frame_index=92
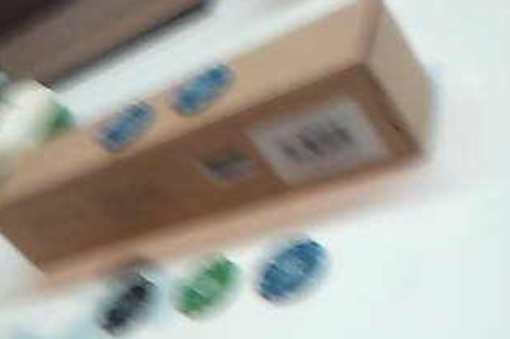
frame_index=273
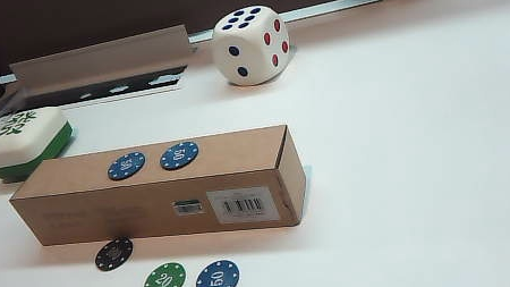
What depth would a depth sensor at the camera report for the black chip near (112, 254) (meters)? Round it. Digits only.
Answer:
0.51
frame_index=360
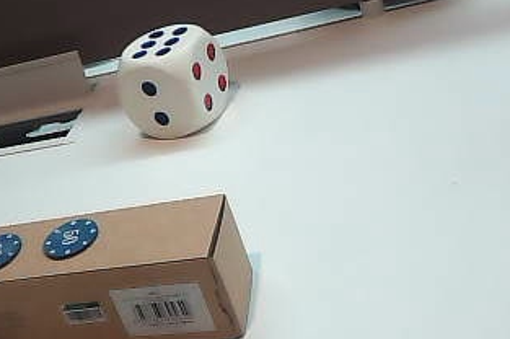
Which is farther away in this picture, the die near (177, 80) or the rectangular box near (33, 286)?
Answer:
die
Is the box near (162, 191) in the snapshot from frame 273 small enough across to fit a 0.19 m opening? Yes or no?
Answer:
Yes.
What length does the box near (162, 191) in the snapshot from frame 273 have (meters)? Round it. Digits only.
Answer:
0.30
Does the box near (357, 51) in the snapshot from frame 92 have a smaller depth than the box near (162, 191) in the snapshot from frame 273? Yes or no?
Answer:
Yes.
